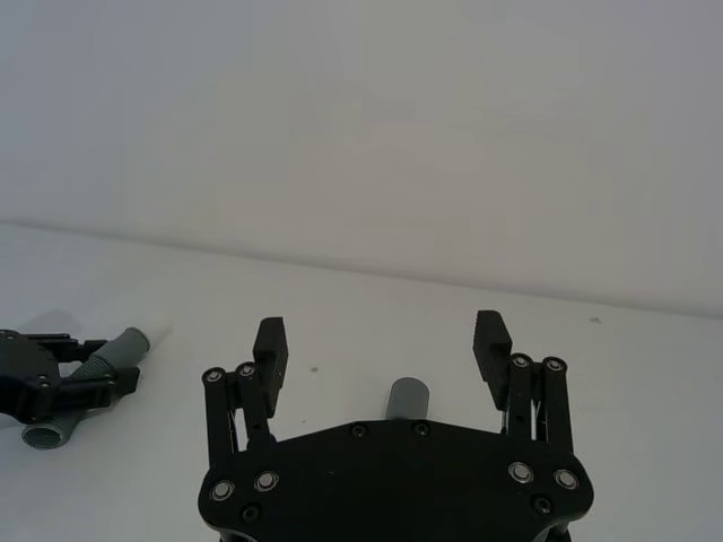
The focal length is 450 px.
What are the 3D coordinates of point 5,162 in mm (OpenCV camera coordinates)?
(-351, -106, 430)

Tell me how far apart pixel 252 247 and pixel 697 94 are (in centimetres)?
39.7

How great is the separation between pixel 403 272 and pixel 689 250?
0.839 ft

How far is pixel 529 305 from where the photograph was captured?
0.424m

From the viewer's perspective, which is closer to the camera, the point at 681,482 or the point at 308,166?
the point at 681,482

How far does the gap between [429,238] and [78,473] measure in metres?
0.323

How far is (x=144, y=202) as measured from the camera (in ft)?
1.445

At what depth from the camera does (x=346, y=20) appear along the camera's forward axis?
329mm

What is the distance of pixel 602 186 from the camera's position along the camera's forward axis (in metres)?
0.366

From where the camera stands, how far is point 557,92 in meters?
0.335

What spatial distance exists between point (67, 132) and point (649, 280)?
0.556 meters

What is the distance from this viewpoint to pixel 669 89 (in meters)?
0.319

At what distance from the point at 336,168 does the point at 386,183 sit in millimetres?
48

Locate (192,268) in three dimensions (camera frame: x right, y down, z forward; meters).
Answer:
(-0.167, -0.002, 0.433)

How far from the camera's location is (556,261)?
1.344 ft

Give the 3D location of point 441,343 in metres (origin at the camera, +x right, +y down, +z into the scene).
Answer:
(0.066, 0.063, 0.379)

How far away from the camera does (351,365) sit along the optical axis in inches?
13.93

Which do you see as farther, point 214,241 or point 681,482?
point 214,241

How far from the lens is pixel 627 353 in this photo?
36.4 cm

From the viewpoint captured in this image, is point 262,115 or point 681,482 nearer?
point 681,482

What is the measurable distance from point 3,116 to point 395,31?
366 mm
